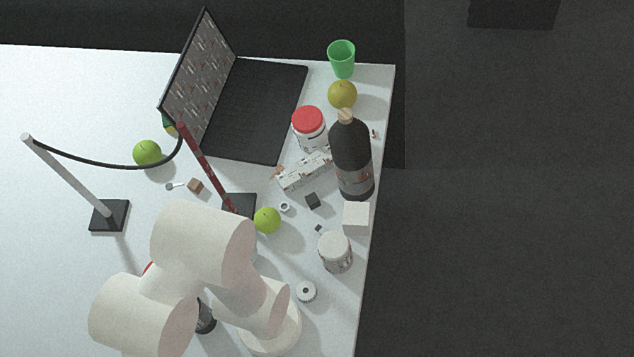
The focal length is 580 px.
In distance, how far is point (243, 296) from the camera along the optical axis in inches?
38.25

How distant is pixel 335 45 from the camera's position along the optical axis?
1530mm

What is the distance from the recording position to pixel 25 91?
1.711 metres

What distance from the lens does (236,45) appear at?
1845 millimetres

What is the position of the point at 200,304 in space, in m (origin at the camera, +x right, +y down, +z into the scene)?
(-0.241, 0.261, 1.191)

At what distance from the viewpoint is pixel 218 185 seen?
1.247 meters

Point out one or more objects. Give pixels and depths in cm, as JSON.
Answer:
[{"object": "gear", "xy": [308, 295], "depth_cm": 127.1}, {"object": "laptop", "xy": [231, 98], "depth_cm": 157.6}, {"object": "block", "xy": [356, 218], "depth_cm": 130.2}, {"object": "cup", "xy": [341, 54], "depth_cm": 155.9}]

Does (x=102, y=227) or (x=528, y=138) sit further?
(x=528, y=138)

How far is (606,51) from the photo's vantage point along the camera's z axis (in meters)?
2.497

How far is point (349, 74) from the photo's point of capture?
1.552m

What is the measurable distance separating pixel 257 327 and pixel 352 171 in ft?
1.288

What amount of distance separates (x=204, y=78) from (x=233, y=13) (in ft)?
1.037

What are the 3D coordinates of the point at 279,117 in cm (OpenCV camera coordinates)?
(-9.8, -16.0, 152.2)

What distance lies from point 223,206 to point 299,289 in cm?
29.3

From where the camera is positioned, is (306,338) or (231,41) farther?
(231,41)

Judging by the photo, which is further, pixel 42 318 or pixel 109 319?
pixel 42 318

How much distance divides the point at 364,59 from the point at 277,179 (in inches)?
23.36

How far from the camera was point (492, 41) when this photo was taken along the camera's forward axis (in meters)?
2.607
